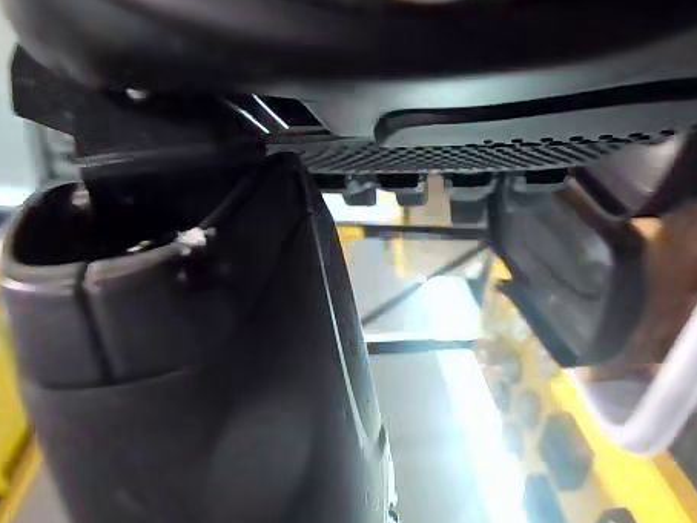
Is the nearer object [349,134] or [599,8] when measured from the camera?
[599,8]

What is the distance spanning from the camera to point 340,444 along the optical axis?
6.9 centimetres

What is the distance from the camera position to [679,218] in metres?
0.336

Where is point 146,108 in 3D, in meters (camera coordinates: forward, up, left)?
(0.063, 0.020, 0.026)

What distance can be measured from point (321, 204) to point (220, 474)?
1.59 inches

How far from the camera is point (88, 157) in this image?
61 mm

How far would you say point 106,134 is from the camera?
2.47 inches

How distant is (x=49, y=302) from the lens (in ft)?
0.152

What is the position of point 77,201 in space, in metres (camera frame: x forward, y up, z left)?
(0.065, 0.008, 0.036)

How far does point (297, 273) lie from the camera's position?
0.061 meters

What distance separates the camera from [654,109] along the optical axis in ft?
0.189

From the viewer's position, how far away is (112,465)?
0.054m

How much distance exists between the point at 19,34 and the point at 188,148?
2.3 centimetres

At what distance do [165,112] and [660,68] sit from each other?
0.061 metres

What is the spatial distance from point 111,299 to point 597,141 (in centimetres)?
7.1

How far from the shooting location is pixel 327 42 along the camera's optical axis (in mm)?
50

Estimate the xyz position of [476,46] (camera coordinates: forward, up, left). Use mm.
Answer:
(49, 23, -14)

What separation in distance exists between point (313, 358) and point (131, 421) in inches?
0.85
